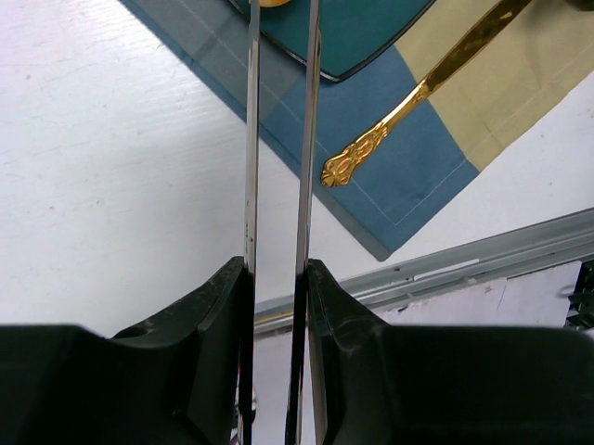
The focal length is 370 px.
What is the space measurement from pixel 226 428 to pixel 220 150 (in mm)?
211

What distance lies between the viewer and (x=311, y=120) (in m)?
0.273

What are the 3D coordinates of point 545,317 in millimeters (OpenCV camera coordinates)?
(303, 109, 427)

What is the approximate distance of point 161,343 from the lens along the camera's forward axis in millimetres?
63

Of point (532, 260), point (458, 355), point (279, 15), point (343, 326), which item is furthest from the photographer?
point (532, 260)

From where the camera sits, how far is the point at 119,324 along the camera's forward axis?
328mm

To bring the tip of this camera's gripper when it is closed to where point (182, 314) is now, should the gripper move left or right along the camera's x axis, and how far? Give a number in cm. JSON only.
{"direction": "left", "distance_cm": 2.0}

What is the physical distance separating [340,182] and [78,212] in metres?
0.208

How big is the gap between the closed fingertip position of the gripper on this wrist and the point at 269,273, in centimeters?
18.8

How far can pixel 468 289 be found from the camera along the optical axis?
0.384 metres

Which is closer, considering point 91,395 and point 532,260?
point 91,395

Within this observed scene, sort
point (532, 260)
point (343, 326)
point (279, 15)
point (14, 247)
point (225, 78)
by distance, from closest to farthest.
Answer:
1. point (343, 326)
2. point (279, 15)
3. point (225, 78)
4. point (14, 247)
5. point (532, 260)

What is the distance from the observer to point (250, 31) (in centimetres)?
23.6

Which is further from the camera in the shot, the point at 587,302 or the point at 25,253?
the point at 587,302

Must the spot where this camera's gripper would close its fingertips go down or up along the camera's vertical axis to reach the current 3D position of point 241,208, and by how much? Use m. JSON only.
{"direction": "up", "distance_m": 0.032}

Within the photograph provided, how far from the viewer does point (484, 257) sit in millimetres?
372

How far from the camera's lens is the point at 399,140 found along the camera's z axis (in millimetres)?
301

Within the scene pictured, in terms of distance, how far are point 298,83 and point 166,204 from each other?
0.137 meters

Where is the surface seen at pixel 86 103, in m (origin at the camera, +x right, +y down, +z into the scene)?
(-0.139, -0.084, 0.246)

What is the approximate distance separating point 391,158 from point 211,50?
16.4 centimetres

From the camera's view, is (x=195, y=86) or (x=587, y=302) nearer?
(x=195, y=86)

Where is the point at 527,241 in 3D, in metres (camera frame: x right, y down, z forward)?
(0.247, 0.016, 0.375)

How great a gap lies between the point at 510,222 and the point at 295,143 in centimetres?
24.0

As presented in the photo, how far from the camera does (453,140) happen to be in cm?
30.8

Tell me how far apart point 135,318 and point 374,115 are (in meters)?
0.271

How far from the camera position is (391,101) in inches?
11.20

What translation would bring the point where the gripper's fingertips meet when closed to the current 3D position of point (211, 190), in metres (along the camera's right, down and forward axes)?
(-0.057, -0.045, 0.141)
